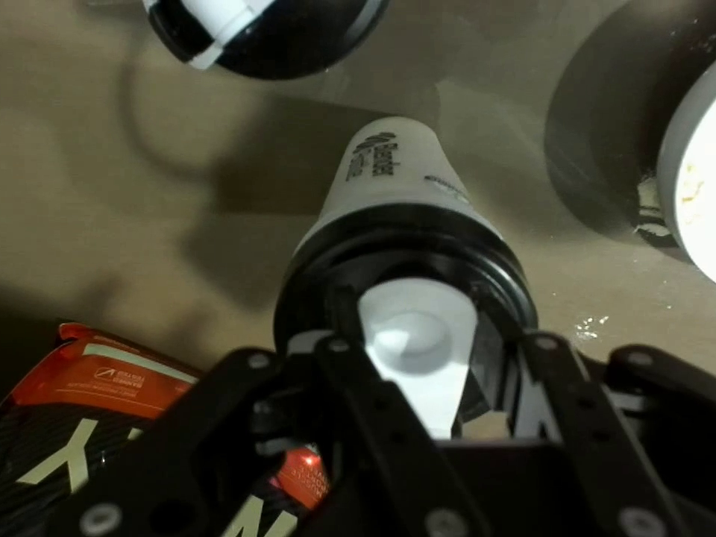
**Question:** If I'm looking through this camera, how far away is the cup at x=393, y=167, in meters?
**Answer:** Roughly 0.237 m.

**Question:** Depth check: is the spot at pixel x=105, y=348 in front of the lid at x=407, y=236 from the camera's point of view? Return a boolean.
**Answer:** False

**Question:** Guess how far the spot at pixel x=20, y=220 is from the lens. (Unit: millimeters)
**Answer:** Roughly 406 mm.

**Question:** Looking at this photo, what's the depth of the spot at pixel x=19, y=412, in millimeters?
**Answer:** Roughly 353 mm.

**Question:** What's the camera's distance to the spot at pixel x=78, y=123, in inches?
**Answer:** Roughly 14.5 in.

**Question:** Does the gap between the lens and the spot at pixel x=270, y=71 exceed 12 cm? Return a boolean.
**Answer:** True

